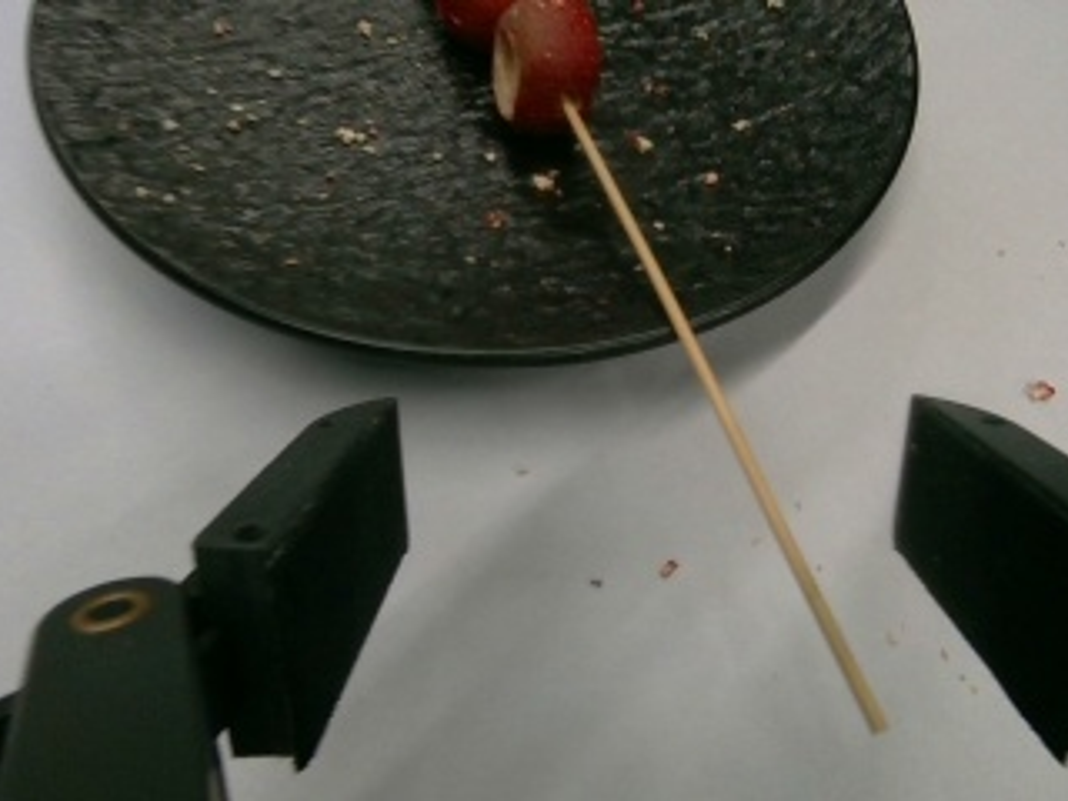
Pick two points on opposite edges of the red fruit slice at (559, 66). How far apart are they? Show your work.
Physical size ≈ 2.4 cm
Endpoints: (495, 66), (599, 66)
Size in pixels = 599 - 495 = 104 px
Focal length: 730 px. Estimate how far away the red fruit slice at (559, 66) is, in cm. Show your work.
Distance from the camera = focal length · physical size / size in pixels = 730 · 2.4 / 104 = 16.8 cm
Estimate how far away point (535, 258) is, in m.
0.153
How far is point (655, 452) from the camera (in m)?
0.151
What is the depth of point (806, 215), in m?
0.156
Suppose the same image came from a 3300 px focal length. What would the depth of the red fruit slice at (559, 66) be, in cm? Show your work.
Distance from the camera = focal length · physical size / size in pixels = 3300 · 2.4 / 104 = 76.2 cm
